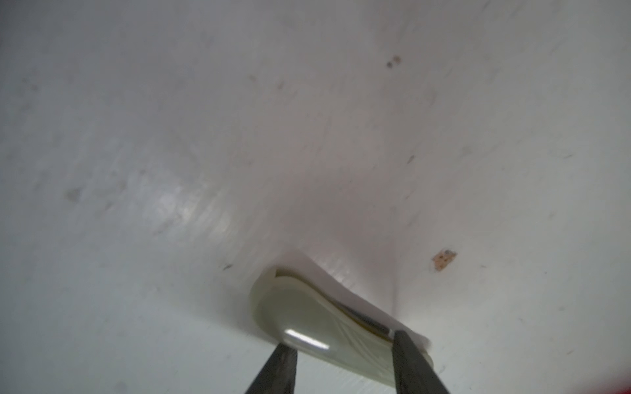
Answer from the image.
The straight-line distance between the gripper tips and the pale knife near <307, 313> is 0.020 m.
